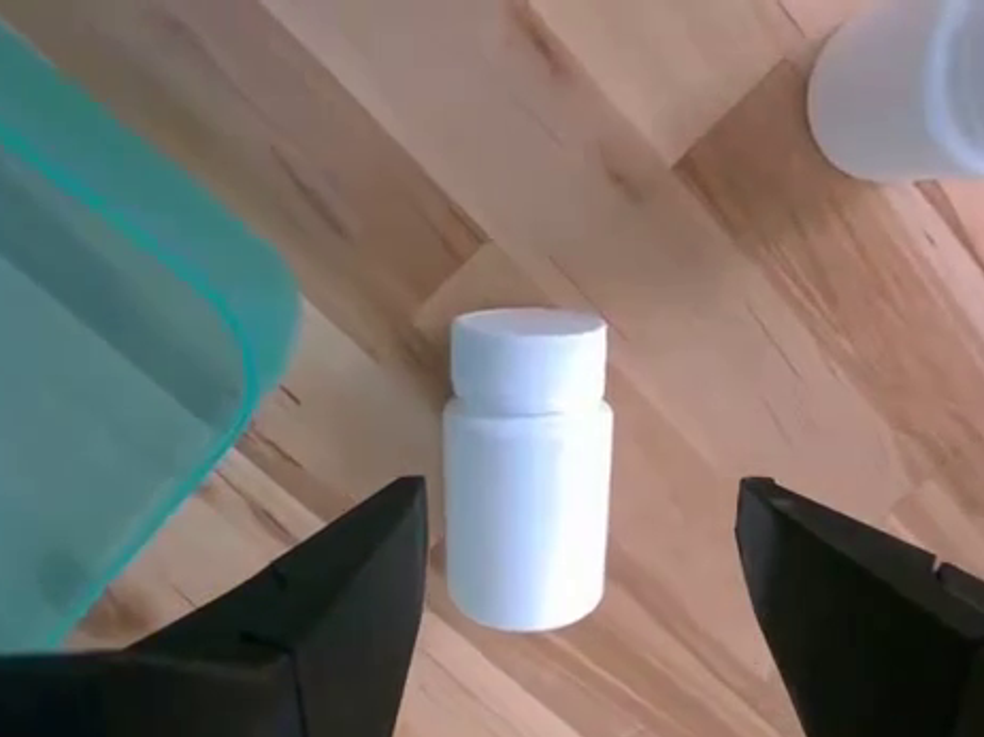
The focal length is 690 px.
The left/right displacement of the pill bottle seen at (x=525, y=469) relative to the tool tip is 1.2 centimeters to the left.
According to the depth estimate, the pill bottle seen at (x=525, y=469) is 15.2 centimeters from the camera.
